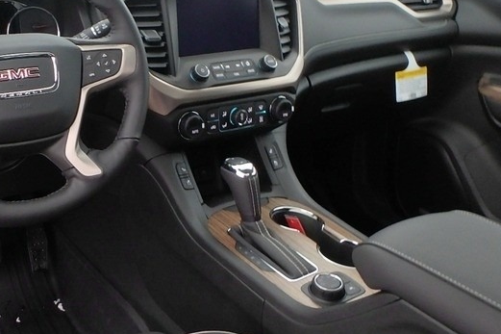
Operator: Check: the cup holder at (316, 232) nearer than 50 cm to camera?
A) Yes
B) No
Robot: B
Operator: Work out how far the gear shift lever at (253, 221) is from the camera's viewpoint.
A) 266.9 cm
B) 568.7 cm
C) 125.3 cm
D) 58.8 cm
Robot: C
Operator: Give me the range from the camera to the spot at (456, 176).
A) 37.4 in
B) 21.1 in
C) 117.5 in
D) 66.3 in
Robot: D
